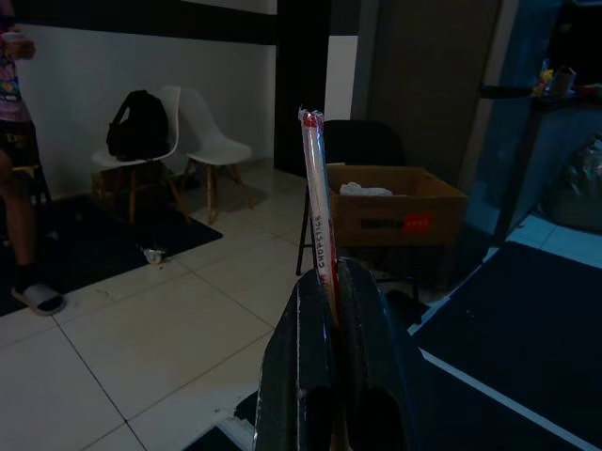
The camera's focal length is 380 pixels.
lens-to-stick at (319, 220) distance (centimetres): 10.2
depth to point (499, 66) (centimetres): 126.4
distance camera to point (90, 371) (centimetres): 119.5
